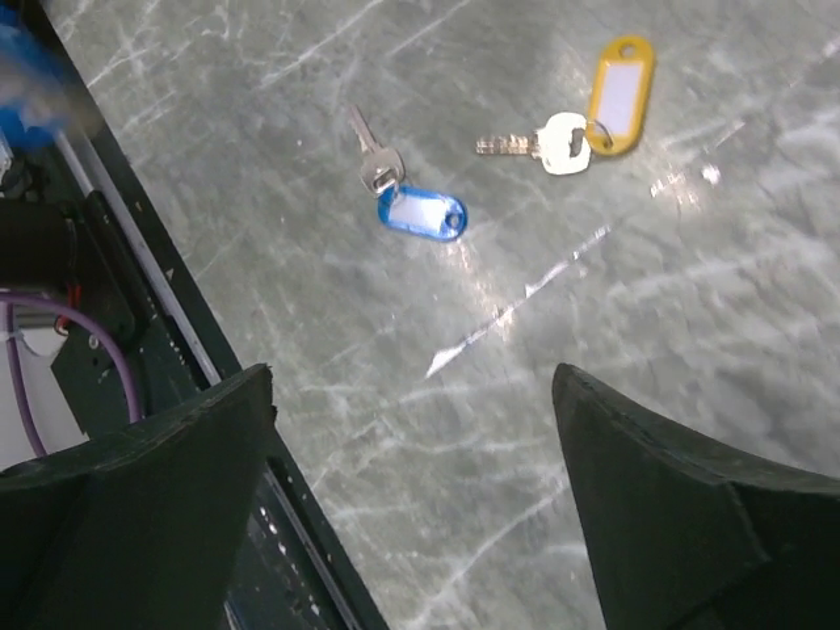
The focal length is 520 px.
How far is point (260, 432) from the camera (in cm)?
13.7
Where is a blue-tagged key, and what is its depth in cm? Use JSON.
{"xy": [415, 210], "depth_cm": 25.7}
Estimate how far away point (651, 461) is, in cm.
8.5
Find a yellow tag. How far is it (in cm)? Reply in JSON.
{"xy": [625, 64], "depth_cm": 20.8}
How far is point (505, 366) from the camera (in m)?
0.240
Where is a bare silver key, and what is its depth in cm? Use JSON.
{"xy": [383, 169], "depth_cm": 26.6}
